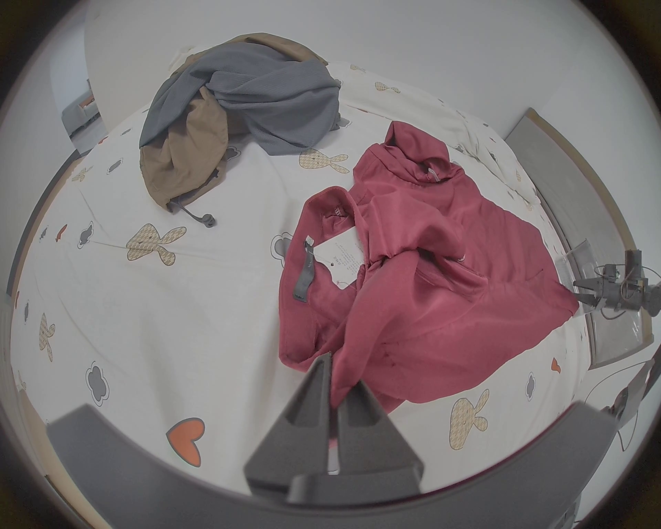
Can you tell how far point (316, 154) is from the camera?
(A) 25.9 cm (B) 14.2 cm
A
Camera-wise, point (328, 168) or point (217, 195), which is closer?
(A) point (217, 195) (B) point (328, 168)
A
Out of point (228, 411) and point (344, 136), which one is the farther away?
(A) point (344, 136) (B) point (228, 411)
A
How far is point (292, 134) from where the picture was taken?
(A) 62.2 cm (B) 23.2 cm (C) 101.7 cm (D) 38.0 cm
B
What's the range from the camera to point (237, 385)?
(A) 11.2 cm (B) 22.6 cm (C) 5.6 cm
A
